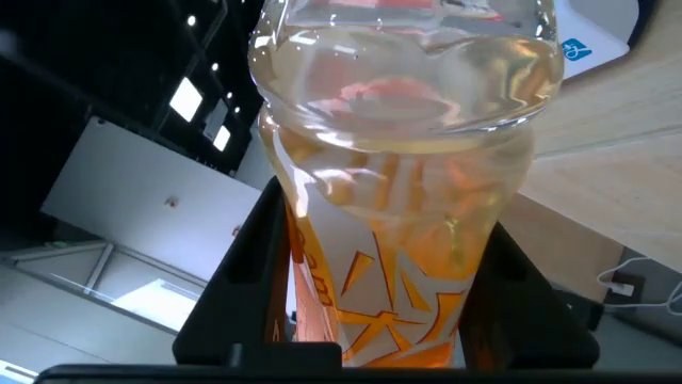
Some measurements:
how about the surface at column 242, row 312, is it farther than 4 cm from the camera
Yes.
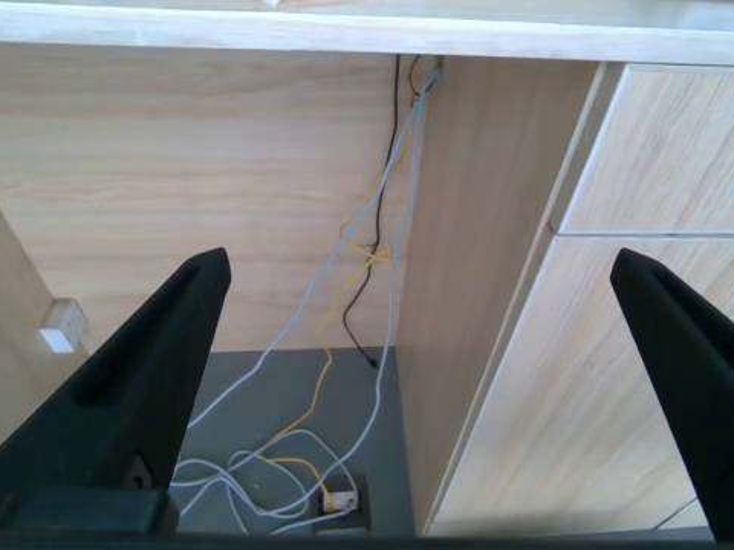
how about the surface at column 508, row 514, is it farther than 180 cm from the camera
No.
